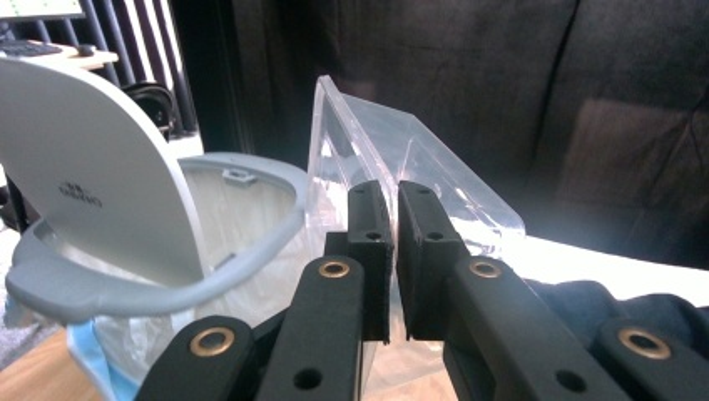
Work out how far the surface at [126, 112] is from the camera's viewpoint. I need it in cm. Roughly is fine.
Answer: ~16 cm
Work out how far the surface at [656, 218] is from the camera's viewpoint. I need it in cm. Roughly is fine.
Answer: ~119 cm
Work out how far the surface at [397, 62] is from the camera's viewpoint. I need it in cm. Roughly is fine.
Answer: ~128 cm
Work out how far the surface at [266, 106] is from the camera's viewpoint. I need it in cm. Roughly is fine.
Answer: ~160 cm
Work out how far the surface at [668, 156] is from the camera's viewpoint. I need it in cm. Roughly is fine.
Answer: ~108 cm
